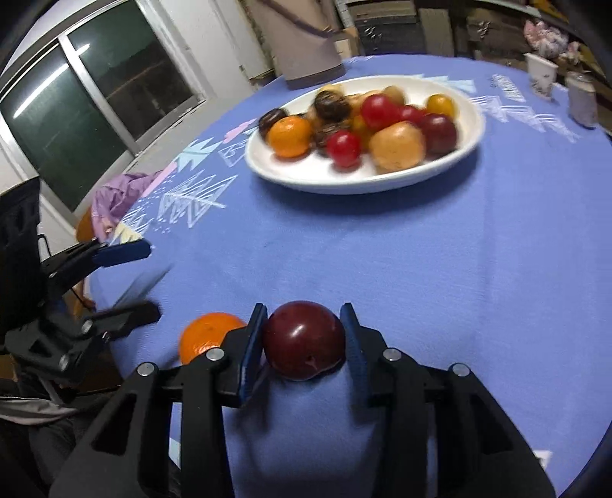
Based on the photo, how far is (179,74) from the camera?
1001mm

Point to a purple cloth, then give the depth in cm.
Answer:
(122, 195), 71.3 cm

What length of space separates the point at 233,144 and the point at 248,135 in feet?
0.097

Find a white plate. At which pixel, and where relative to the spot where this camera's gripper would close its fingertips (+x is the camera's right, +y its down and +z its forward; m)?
(440,169), offset (0.092, -0.092, 0.002)

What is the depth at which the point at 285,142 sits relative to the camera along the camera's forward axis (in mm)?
217

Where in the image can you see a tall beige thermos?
(306, 42)

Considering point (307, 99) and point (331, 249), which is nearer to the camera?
point (331, 249)

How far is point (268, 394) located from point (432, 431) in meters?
0.090

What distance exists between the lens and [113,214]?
71.5 centimetres

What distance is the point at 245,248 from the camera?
7.60 inches

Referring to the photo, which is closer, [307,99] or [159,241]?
[159,241]

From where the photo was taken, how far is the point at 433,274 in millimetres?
124

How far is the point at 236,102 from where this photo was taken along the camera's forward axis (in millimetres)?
1285

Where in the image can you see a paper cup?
(541, 75)

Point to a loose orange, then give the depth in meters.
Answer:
[209, 337], 0.111 meters

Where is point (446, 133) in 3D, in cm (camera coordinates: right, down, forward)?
(11.3, -9.2, 14.1)

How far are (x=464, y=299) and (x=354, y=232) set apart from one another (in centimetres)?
8.8

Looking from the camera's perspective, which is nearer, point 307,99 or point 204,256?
point 204,256

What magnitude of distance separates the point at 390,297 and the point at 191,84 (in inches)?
63.82

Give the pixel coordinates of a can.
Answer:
(581, 102)

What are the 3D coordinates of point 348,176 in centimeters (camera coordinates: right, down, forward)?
(3.9, -6.4, 19.1)

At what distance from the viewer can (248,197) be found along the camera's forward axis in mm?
238

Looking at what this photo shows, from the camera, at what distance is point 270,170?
21.9 centimetres
